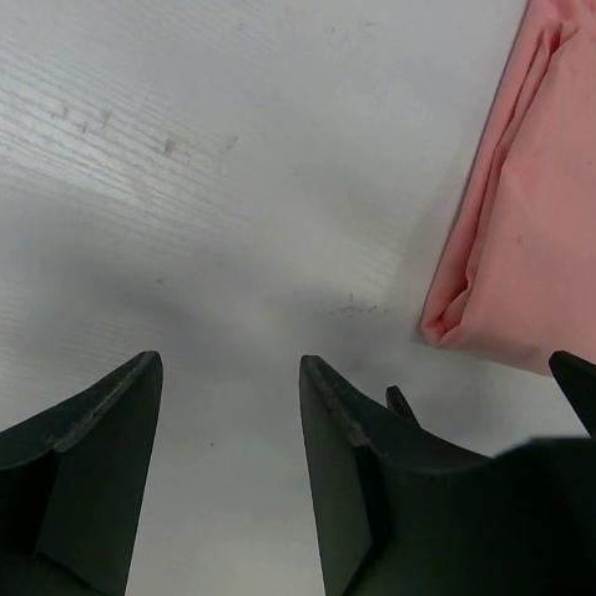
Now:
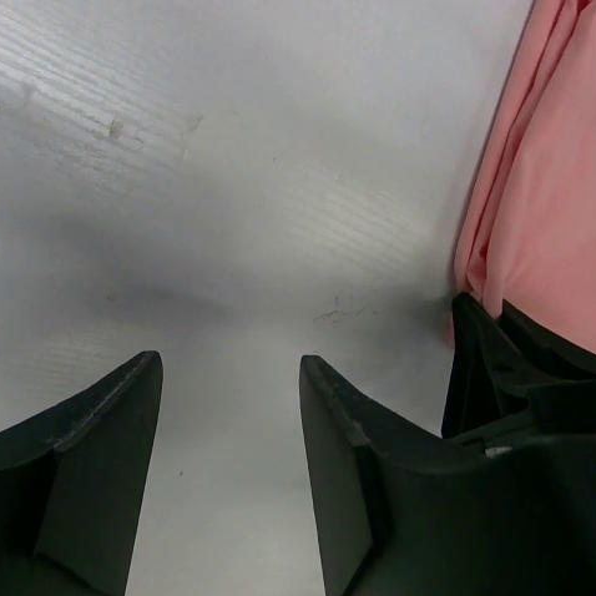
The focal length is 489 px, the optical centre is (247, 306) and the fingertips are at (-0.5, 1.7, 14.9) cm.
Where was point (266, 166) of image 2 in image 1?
[288, 178]
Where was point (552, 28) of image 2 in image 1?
[530, 65]
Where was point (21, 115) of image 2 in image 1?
[101, 133]
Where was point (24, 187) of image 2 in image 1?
[98, 188]
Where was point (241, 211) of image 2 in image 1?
[267, 215]
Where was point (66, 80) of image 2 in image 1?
[135, 108]
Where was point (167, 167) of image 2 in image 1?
[208, 177]
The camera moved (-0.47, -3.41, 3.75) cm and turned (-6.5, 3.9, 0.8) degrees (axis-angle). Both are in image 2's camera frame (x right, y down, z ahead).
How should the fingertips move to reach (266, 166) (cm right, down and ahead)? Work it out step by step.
Same point in image 1: (288, 178)
Lens distortion: small
Without the rotation = (288, 178) rotated by (6.5, -3.9, -0.8) degrees = (253, 117)
Parallax in y = 117 - 166 = -49 px
Pixels from centre = 117 - 306 = -189 px
Depth = (focal length · move down - pixels from centre · move ahead) / parallax = (489 · (-3.41) - (-189) · 3.75) / (-49) = (-1667.49 - (-708.75)) / (-49) = -958.74 / (-49) = 19.6 cm
Right of the camera = (x - centre x) · depth / focal length = (266 - 247) · 19.6 / 489 = 0.8 cm
Down from the camera = (y - centre y) · depth / focal length = (166 - 306) · 19.6 / 489 = -5.6 cm
Offset = (right, down, depth) - fingertips = (0.8, -5.6, 19.6) - (-0.5, 1.7, 14.9) = (1.3, -7.3, 4.7) cm
Between the fingers? no
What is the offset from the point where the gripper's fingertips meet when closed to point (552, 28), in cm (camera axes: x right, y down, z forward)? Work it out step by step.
Same point in image 1: (530, 65)
Lens distortion: small
Without the rotation = (530, 65) rotated by (6.5, -3.9, -0.8) degrees = (500, -2)
Parallax in x = 500 - 552 = -52 px
Pixels from centre = 500 - 247 = 253 px
Depth = (focal length · move right - pixels from centre · move ahead) / parallax = (489 · (-0.47) - 253 · 3.75) / (-52) = (-229.83 - 948.75) / (-52) = -1178.58 / (-52) = 22.7 cm
Right of the camera ≈ 14.4 cm
Down from the camera ≈ -13.1 cm
Offset = (right, down, depth) - fingertips = (14.4, -13.1, 22.7) - (-0.5, 1.7, 14.9) = (14.9, -14.8, 7.8) cm
Between the fingers? no
